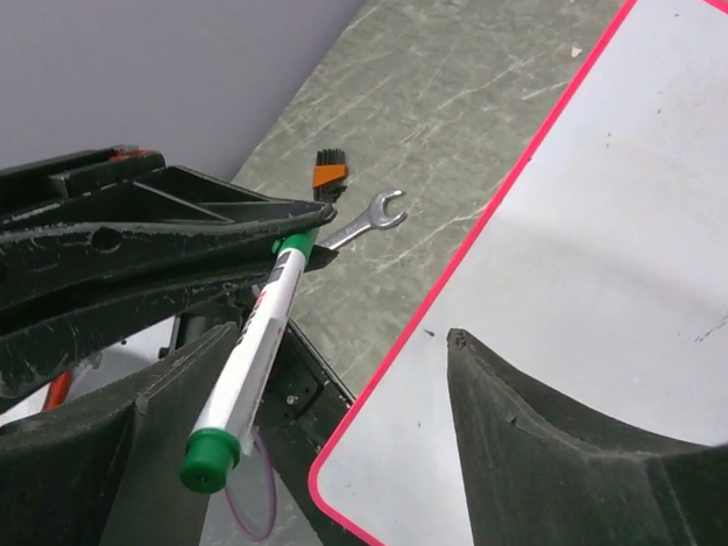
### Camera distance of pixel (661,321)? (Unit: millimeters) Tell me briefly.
Maybe 323 mm.

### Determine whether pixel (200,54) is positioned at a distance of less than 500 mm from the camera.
No

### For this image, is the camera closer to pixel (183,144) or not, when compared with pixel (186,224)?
No

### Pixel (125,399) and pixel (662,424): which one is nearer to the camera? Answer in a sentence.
That's pixel (125,399).

